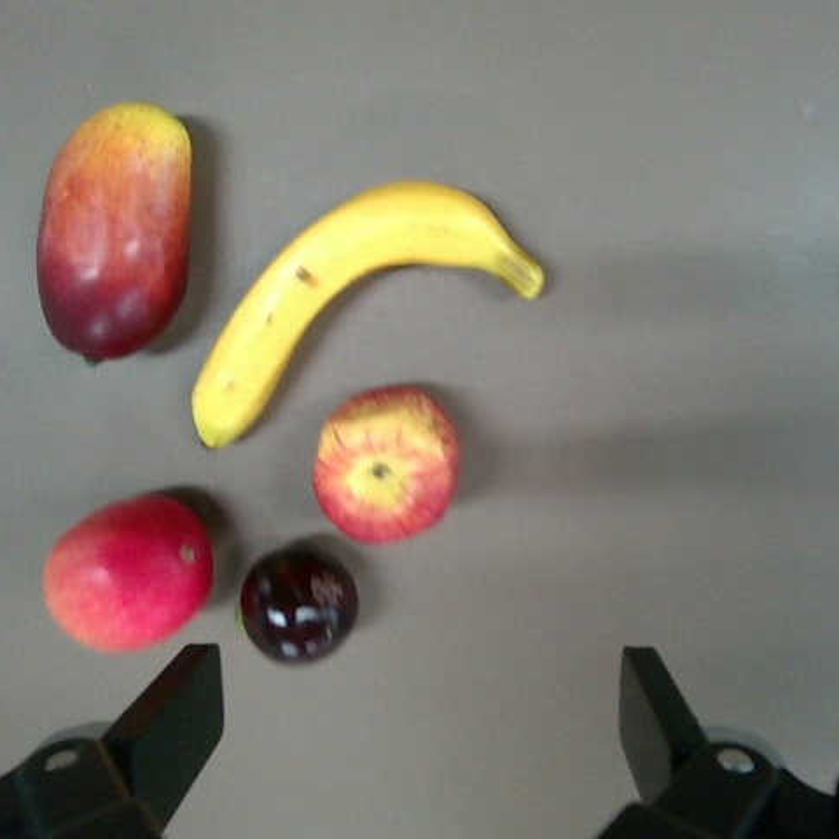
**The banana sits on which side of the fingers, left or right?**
left

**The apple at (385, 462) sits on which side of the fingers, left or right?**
left

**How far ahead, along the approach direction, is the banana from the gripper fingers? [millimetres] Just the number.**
156

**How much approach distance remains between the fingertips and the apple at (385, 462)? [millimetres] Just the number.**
142

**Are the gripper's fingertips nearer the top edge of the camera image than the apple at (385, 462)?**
no

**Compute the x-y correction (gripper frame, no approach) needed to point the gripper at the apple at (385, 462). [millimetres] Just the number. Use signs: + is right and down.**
[-25, -34]

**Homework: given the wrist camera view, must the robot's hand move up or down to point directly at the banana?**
up

